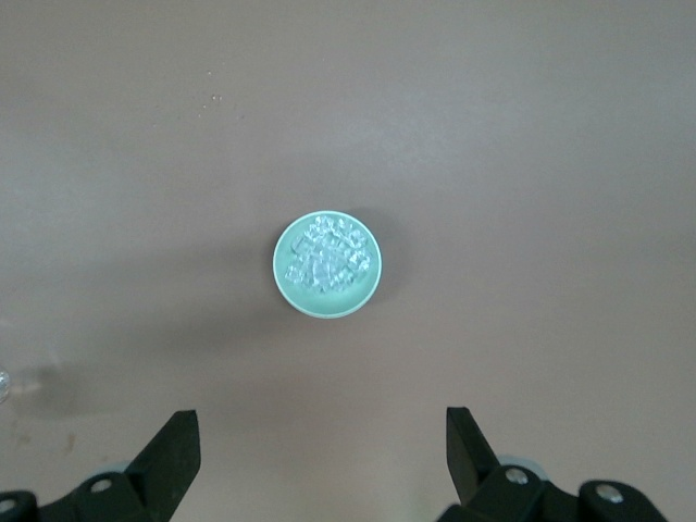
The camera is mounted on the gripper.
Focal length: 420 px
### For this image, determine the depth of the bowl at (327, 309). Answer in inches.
Roughly 21.2 in.

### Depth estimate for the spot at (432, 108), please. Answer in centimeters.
53.7 cm from the camera.

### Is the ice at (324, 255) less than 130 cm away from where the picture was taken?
yes

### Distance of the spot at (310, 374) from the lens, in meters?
It's 0.600 m away.

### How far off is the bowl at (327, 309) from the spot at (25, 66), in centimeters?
It's about 48.2 cm.

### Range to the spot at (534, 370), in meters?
0.606 m.

